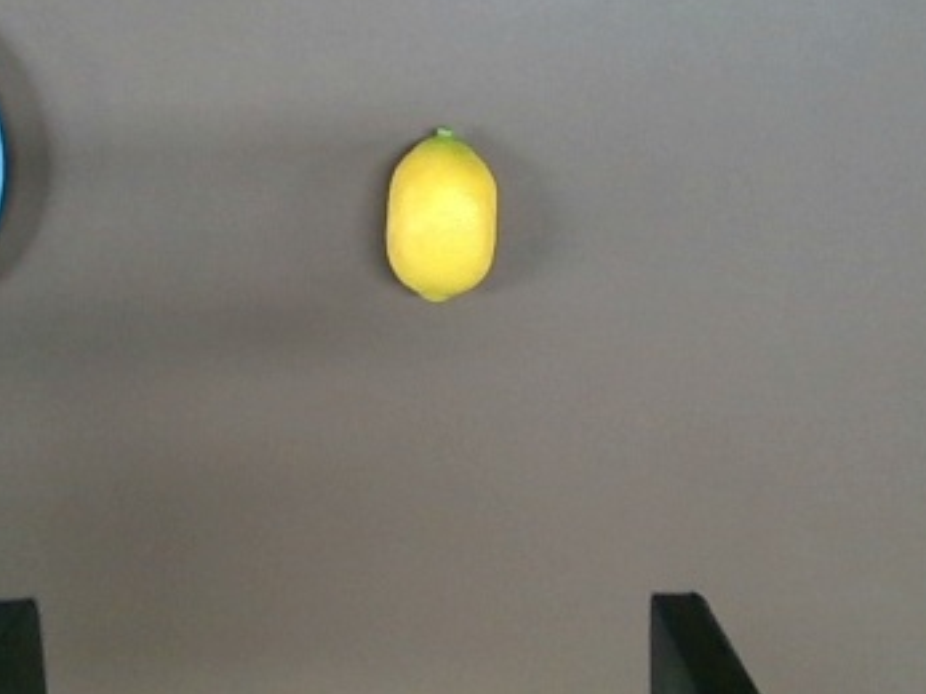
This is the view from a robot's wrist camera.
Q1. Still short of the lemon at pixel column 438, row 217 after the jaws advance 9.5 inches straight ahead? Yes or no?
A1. Yes

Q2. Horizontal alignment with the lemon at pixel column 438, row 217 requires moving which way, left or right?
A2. Right

